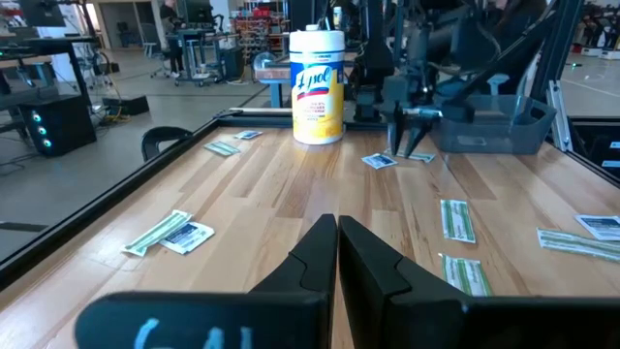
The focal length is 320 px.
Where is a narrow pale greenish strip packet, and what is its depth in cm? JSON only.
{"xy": [463, 274], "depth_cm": 31.3}
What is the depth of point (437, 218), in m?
0.403
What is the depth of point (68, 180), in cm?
234.2
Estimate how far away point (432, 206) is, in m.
0.427
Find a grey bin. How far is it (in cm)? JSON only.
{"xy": [509, 127], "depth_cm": 54.9}
